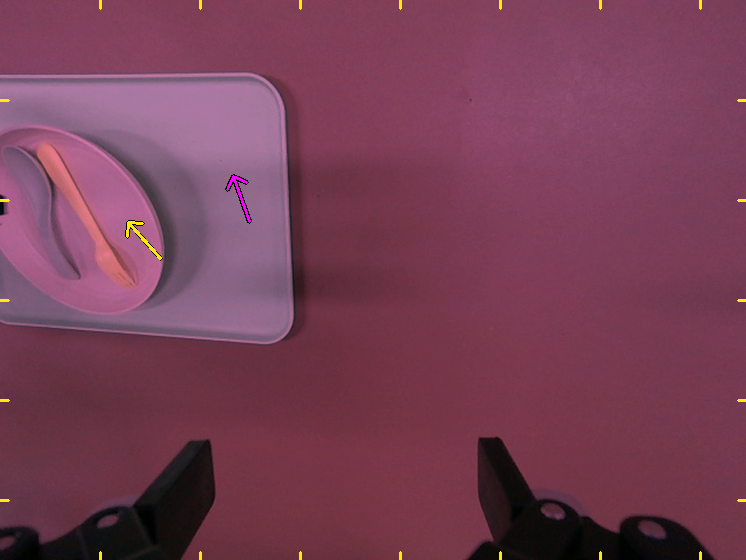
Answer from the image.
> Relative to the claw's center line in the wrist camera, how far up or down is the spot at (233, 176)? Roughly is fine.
up 129 mm
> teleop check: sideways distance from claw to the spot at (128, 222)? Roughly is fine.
left 244 mm
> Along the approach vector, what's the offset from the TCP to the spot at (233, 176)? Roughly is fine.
293 mm
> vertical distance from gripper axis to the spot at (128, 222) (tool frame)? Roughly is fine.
up 86 mm
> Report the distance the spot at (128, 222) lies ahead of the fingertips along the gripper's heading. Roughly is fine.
318 mm
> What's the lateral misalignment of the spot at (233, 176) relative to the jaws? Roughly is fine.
left 125 mm
